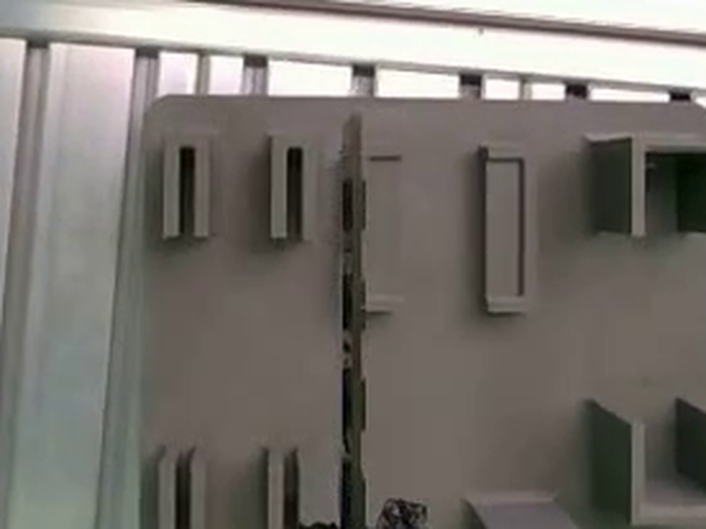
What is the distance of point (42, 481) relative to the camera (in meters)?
0.366

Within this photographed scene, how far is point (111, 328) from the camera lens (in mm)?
364

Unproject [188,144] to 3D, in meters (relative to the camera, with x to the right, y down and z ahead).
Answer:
(-0.056, -0.041, 0.337)

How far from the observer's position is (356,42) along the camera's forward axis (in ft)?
1.195

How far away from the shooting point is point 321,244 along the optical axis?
1.183ft

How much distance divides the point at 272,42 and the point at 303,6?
0.058 ft

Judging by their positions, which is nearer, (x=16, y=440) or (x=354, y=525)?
(x=354, y=525)

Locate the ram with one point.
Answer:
[356,284]

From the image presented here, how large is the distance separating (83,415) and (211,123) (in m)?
0.114

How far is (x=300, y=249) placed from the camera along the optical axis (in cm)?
36.1

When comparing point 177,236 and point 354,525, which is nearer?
point 354,525

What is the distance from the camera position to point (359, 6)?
36.4 centimetres

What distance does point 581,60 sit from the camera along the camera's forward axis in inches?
14.73

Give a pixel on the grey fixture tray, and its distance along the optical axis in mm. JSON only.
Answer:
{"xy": [543, 336], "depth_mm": 374}

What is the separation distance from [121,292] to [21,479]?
0.075 meters

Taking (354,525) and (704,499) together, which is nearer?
(354,525)

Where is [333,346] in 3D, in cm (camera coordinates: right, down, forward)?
(-0.7, 2.8, 36.5)

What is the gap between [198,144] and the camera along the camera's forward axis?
33.4cm

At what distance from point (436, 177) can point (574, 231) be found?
54 millimetres
